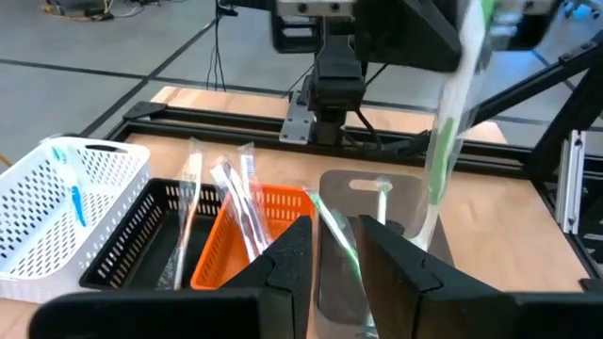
Estimate the distance between the fingertips and the toothbrush at pixel (66, 170).
approx 44.5 cm
Determine whether the orange basket at pixel (287, 203) is positioned to the right of the gripper in the frame. Answer yes or no.
No.
